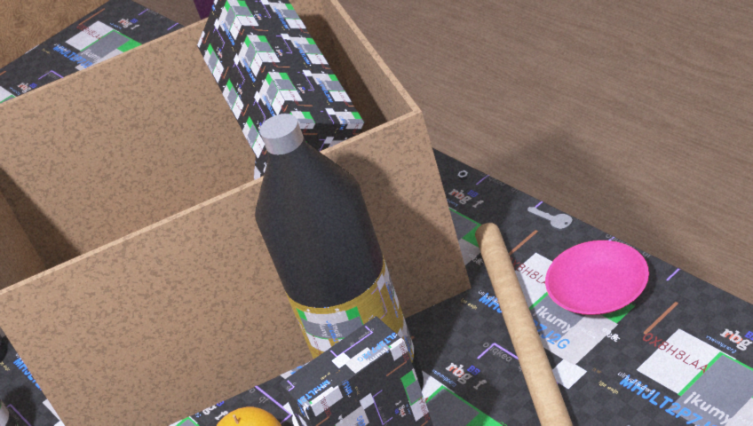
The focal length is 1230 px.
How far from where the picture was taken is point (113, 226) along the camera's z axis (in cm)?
137.7

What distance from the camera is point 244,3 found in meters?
1.181

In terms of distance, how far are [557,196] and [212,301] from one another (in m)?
1.443

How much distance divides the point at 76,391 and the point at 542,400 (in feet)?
1.357

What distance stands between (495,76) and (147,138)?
5.177 ft

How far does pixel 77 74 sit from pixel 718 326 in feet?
2.216

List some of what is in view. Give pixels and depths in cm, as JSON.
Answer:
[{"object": "bowl", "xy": [597, 277], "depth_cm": 117.0}, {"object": "box", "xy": [274, 73], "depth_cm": 111.7}]

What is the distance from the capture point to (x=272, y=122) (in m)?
0.948

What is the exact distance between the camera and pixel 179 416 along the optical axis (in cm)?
116.7

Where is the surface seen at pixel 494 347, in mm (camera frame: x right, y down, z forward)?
(109, 124, 1141)

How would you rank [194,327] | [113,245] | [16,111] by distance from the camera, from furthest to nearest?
[16,111], [194,327], [113,245]

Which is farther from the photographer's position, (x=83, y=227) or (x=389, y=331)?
(x=83, y=227)

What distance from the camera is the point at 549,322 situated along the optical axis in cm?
114.7

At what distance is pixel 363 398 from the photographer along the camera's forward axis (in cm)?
93.0

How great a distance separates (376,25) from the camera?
3.090 meters

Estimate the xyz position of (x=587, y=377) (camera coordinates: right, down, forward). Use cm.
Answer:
(18.6, 14.5, 108.8)

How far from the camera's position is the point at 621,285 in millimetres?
1154

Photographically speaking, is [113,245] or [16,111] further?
[16,111]
